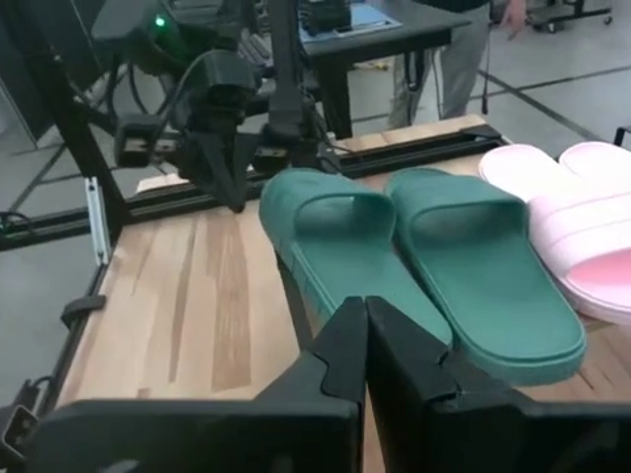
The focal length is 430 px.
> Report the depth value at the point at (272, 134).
18.0 inches.
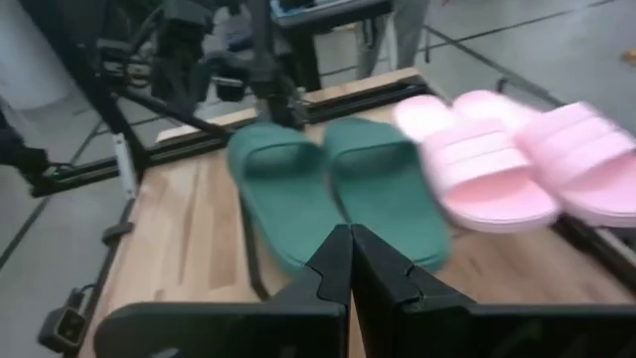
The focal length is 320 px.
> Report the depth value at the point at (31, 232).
79.8 inches.
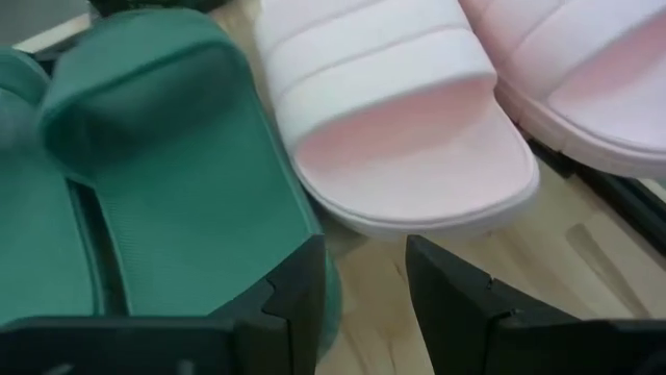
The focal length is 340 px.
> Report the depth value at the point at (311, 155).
5.5 inches.
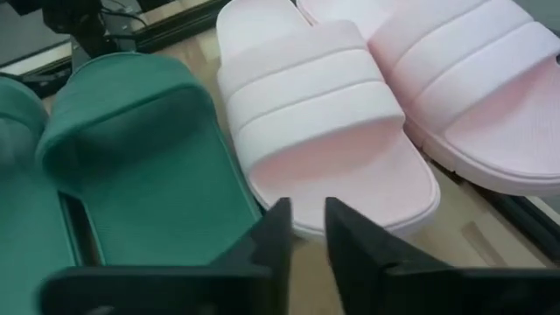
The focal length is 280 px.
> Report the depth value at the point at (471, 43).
5.7 inches.
